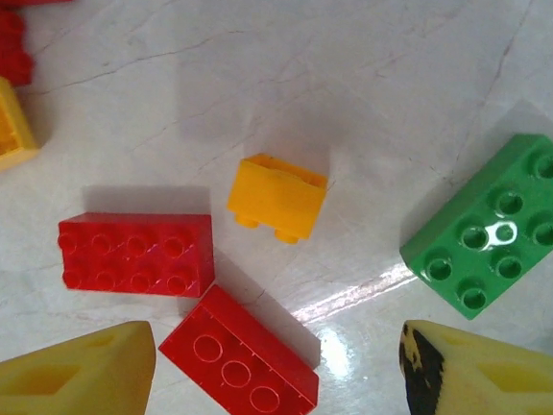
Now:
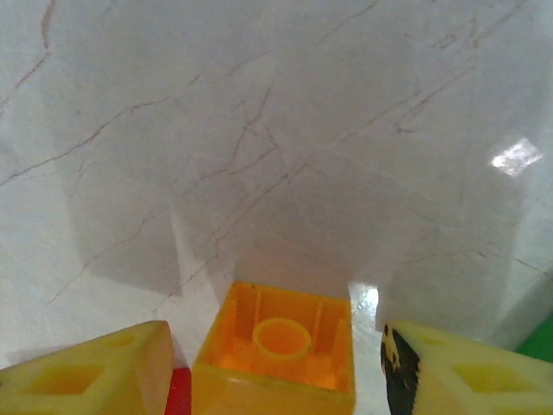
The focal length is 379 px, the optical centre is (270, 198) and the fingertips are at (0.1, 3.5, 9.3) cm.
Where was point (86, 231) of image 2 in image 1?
[174, 103]
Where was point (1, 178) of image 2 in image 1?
[130, 59]
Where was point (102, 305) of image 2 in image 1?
[167, 159]
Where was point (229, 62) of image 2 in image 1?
[292, 19]
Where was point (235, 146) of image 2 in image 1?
[284, 66]
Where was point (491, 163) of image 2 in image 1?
[423, 103]
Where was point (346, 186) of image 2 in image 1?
[341, 103]
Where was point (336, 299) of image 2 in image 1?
[320, 175]
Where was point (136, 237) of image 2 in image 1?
[205, 114]
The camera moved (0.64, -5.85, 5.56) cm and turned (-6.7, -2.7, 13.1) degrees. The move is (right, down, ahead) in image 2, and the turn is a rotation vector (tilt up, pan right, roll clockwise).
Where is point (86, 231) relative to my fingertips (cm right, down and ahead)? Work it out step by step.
In image 1: (174, 103)
Lens distortion: small
Corrected for the turn = (174, 103) rotated by (6.7, 2.7, -13.1) degrees = (165, 79)
Parallax in y = 79 − 231 = -152 px
Pixels from centre = 79 − 198 = -119 px
Depth = (focal length × move down − pixels from centre × move ahead) ÷ parallax = (379 × (-5.85) − (-119) × 5.56) ÷ (-152) = (-2217.15 − (-661.64)) ÷ (-152) = -1555.51 ÷ (-152) = 10.2 cm
Right of the camera = (x − centre x) × depth ÷ focal length = (86 − 270) × 10.2 ÷ 379 = -5.0 cm
Down from the camera = (y − centre y) × depth ÷ focal length = (231 − 198) × 10.2 ÷ 379 = 0.9 cm
From the fingertips = (right, down, depth) − fingertips = (-5.0, 0.9, 10.2) − (0.1, 3.5, 9.3) = (-5.1, -2.6, 0.9) cm
If I closed now, would that point be between the fingertips? no
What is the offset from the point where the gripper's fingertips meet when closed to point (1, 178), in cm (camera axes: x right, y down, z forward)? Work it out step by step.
In image 1: (130, 59)
Lens distortion: small
Corrected for the turn = (130, 59) rotated by (6.7, 2.7, -13.1) degrees = (110, 45)
Parallax in y = 45 − 178 = -133 px
Pixels from centre = 45 − 198 = -153 px
Depth = (focal length × move down − pixels from centre × move ahead) ÷ parallax = (379 × (-5.85) − (-153) × 5.56) ÷ (-133) = (-2217.15 − (-850.68)) ÷ (-133) = -1366.47 ÷ (-133) = 10.3 cm
Right of the camera = (x − centre x) × depth ÷ focal length = (1 − 270) × 10.3 ÷ 379 = -7.3 cm
Down from the camera = (y − centre y) × depth ÷ focal length = (178 − 198) × 10.3 ÷ 379 = -0.5 cm
From the fingertips = (right, down, depth) − fingertips = (-7.3, -0.5, 10.3) − (0.1, 3.5, 9.3) = (-7.4, -4.0, 1.0) cm
If I closed now, would that point be between the fingertips? no
